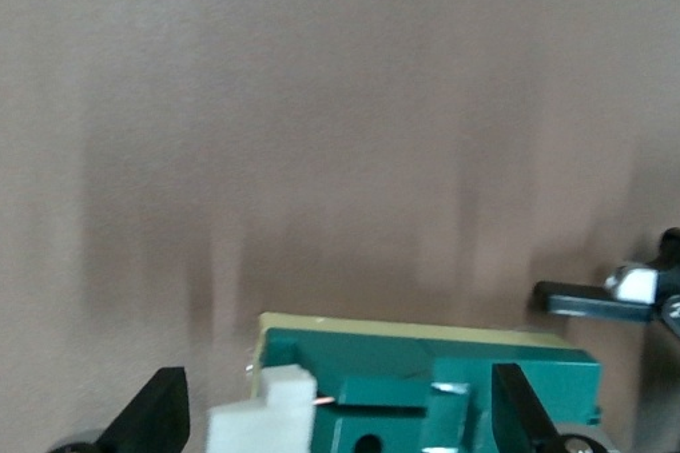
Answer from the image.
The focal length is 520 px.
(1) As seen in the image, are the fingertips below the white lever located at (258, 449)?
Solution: no
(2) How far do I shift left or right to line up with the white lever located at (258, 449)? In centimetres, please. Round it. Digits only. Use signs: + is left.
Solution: 2
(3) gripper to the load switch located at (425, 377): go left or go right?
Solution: right
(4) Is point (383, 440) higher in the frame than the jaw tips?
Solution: no
